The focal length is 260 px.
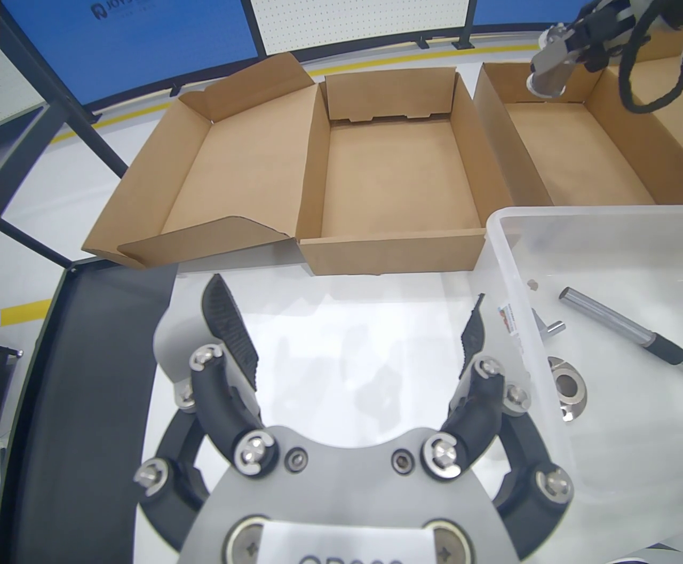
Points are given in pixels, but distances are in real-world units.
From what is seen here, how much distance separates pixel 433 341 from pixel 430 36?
1165mm

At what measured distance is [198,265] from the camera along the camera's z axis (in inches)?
13.10

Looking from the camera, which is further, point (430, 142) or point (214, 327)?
point (430, 142)

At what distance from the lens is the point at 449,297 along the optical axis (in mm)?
274

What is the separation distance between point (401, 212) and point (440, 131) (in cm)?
18.2

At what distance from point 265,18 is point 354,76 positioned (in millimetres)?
805

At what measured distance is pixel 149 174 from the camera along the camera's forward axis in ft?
1.084

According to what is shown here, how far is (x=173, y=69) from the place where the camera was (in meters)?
0.899

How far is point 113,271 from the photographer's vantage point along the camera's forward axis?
40.7cm

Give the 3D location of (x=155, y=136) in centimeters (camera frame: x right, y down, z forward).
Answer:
(-25.7, -21.0, 34.6)

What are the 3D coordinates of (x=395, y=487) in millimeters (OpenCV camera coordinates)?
(13, 46, 56)

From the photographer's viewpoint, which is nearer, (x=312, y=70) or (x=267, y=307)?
(x=267, y=307)

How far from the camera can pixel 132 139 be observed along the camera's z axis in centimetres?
78.0

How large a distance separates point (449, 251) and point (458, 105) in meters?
0.282

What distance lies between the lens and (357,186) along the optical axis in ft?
1.206

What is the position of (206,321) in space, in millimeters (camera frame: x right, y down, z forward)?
(-45, 13, 87)

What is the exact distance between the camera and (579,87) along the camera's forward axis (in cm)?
38.4

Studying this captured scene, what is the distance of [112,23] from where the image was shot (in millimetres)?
736

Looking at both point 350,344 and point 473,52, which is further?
point 473,52

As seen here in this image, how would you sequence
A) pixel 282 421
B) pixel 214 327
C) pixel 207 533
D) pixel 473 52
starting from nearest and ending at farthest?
1. pixel 207 533
2. pixel 214 327
3. pixel 282 421
4. pixel 473 52

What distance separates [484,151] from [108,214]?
452mm

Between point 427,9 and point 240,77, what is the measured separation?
3.050ft

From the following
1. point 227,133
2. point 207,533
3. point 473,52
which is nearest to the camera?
point 207,533
